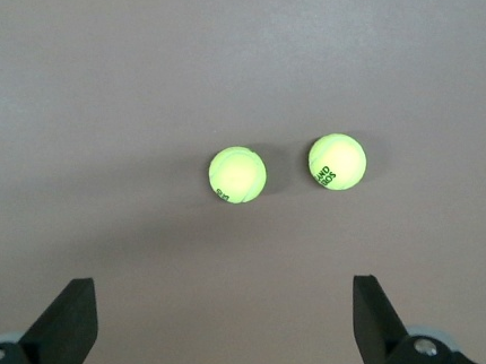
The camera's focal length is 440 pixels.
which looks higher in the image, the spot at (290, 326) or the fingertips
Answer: The fingertips.
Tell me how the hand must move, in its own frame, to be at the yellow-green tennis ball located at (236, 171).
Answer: Left 0.5 cm, down 3.2 cm, forward 33.6 cm.
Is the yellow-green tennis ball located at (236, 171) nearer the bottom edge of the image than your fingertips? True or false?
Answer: False.
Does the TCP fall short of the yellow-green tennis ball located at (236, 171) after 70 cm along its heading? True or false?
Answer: False.
